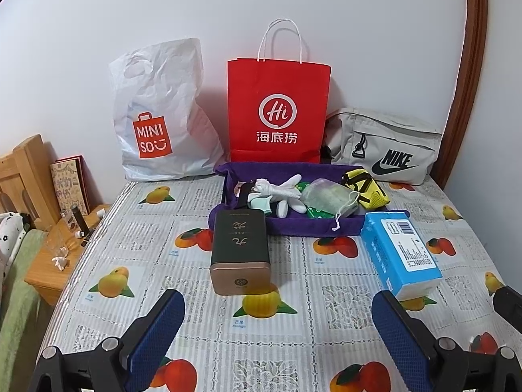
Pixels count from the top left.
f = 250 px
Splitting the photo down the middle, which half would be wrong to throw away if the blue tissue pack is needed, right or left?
right
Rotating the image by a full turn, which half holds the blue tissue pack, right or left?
right
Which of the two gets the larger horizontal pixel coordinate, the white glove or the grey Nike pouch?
the grey Nike pouch
